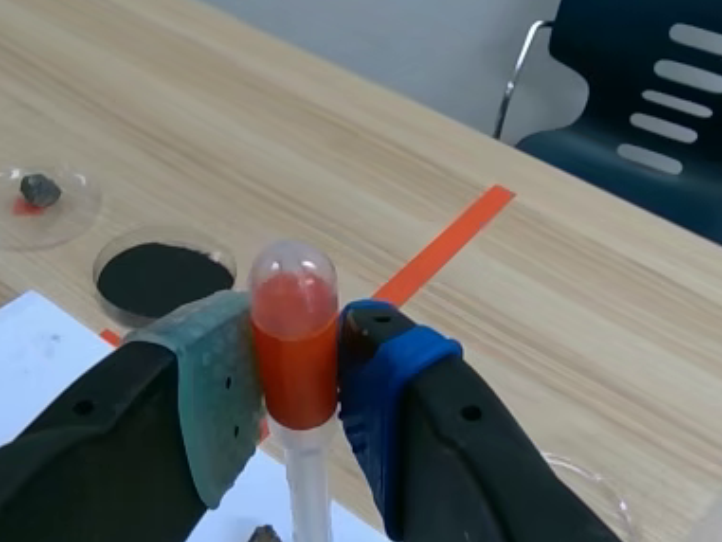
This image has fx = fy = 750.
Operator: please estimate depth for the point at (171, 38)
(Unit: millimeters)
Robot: 728
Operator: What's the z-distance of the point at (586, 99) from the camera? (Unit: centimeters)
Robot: 132.0
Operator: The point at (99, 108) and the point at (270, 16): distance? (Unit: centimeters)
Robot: 73.1
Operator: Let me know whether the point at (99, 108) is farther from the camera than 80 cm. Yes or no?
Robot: No
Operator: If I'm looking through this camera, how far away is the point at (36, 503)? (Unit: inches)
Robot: 2.8
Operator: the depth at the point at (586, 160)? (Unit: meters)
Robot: 1.224
